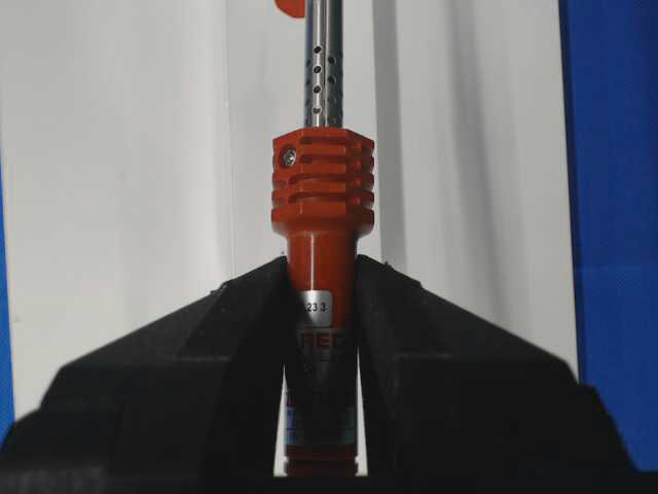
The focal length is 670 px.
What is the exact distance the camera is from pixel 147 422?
0.07 meters

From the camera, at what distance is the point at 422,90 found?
0.27 m

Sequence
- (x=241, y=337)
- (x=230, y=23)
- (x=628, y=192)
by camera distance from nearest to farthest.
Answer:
(x=241, y=337), (x=230, y=23), (x=628, y=192)

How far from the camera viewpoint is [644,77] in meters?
0.28

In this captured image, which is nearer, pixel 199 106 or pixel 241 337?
pixel 241 337

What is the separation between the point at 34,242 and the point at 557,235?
8.05 inches

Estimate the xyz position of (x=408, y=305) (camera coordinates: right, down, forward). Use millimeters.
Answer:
(13, 8, 107)

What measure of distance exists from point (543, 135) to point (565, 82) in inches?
1.06

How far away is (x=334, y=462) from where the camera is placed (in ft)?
0.46

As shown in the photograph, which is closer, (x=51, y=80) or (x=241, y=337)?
(x=241, y=337)

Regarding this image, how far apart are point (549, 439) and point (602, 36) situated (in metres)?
0.26

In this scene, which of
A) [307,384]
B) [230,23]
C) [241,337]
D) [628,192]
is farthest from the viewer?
[628,192]

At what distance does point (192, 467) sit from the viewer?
63 millimetres

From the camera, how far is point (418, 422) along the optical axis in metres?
0.07

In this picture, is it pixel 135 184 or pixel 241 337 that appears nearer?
pixel 241 337

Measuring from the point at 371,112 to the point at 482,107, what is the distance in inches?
1.88

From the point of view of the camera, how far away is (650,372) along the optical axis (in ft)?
0.94

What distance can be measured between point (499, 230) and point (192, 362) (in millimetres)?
212

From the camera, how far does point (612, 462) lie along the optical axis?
0.07 m

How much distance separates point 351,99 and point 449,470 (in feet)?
0.67

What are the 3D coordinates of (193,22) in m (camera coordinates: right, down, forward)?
(-0.050, -0.090, 0.257)

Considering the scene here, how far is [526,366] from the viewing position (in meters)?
0.08

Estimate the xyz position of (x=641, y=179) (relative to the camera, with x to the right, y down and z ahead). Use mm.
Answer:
(135, -33, 285)
